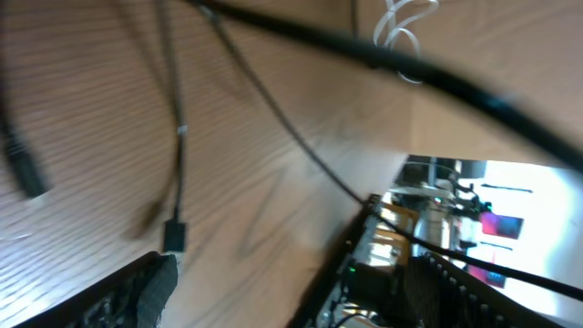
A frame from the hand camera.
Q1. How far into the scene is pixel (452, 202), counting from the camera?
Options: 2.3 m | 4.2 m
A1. 2.3 m

